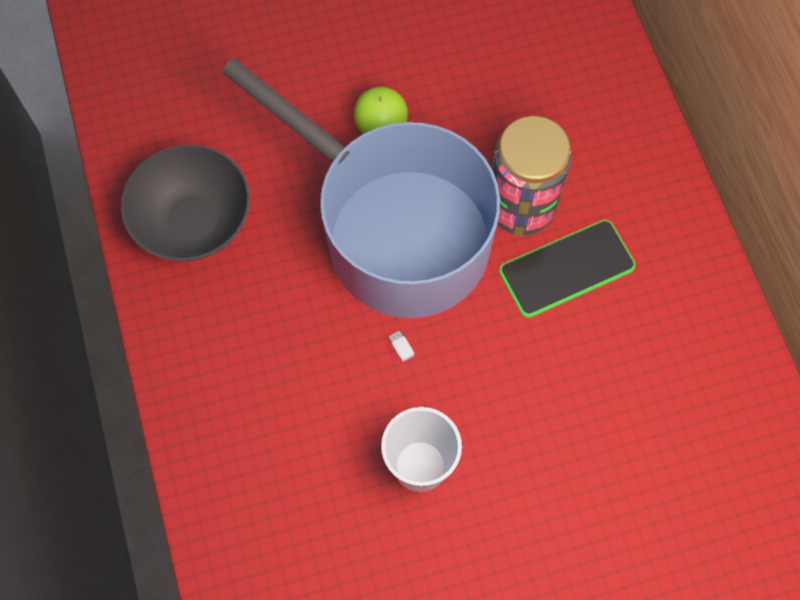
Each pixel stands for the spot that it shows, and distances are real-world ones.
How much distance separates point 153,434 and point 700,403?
2.052ft

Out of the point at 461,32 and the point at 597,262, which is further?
the point at 461,32

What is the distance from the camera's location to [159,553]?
6.867ft

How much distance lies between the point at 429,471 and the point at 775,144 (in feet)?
1.877

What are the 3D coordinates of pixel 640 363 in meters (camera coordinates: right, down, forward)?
(0.279, 0.074, 1.301)

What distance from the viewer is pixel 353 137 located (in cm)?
141.0

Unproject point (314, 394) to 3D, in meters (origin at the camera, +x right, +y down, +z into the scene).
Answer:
(-0.098, 0.109, 1.289)

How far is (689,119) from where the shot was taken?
1.579 m

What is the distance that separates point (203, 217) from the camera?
1366 mm

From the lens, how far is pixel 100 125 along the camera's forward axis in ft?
4.650

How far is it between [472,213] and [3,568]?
70.1 centimetres

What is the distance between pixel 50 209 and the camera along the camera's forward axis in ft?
7.484

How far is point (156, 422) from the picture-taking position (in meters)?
1.278

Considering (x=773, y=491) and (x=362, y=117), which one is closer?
(x=773, y=491)

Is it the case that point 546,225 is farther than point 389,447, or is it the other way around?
point 546,225

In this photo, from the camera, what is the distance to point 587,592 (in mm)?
1208

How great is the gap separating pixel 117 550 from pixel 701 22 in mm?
1322
